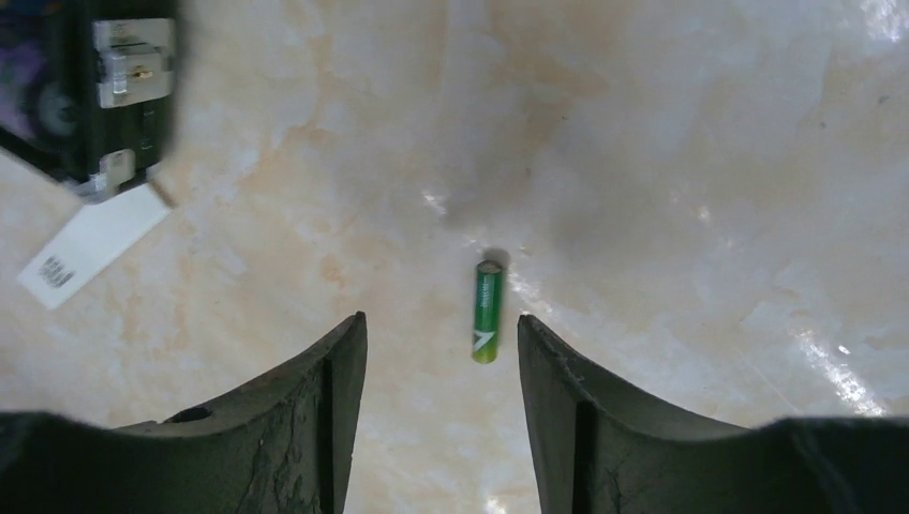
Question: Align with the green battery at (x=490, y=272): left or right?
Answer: For the green battery at (x=490, y=272), it's right.

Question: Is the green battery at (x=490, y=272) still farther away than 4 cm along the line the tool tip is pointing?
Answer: No.

